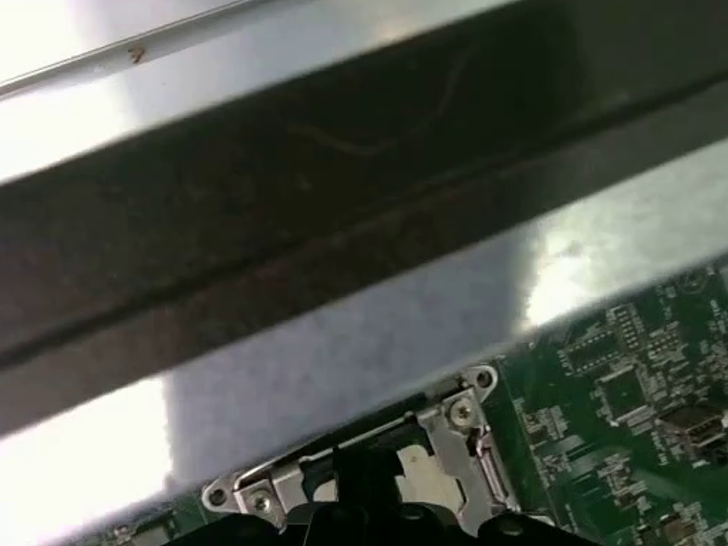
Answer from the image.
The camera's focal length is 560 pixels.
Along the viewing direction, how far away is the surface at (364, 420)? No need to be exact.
I'd estimate 18 cm.
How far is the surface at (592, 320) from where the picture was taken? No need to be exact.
The depth is 20 cm.
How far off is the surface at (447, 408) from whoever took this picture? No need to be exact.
Close to 19 cm.
